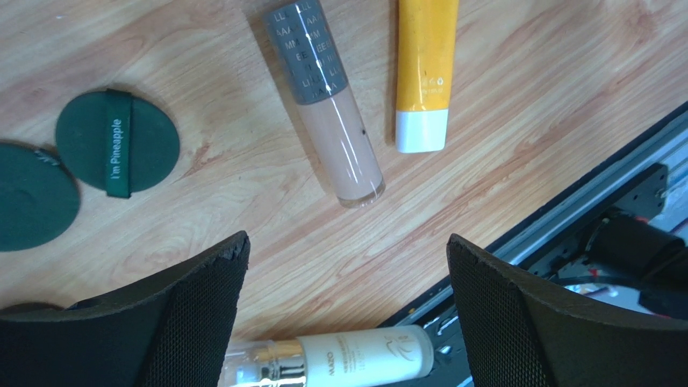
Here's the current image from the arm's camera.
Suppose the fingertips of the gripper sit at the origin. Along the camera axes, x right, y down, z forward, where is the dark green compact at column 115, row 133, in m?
(-0.110, -0.049, 0.014)
